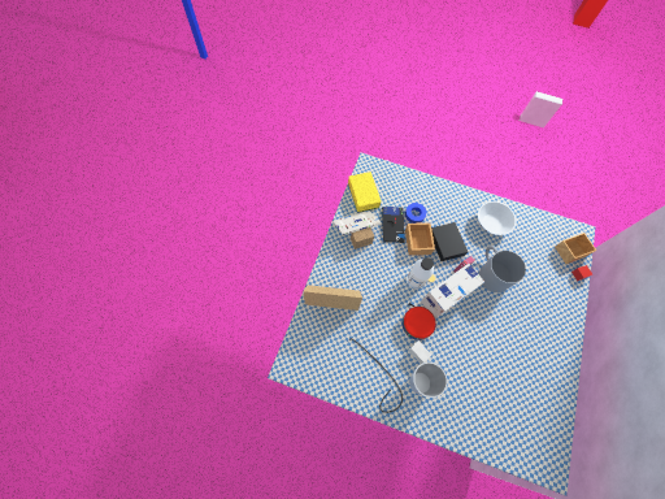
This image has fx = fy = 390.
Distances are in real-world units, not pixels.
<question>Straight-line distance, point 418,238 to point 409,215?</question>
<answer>approx. 7.5 cm</answer>
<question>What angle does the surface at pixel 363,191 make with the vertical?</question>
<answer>approx. 89 deg</answer>
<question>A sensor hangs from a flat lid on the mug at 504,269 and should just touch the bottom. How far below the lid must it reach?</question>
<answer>approx. 8.1 cm</answer>
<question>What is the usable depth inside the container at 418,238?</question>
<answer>approx. 3.5 cm</answer>
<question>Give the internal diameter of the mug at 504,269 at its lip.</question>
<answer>approx. 9.0 cm</answer>
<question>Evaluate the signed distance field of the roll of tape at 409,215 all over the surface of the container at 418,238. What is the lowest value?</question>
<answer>approx. 1.8 cm</answer>
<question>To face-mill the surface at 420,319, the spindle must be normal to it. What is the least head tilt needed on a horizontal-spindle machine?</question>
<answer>approx. 90 deg</answer>
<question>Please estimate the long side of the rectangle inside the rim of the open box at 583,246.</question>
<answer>approx. 6.8 cm</answer>
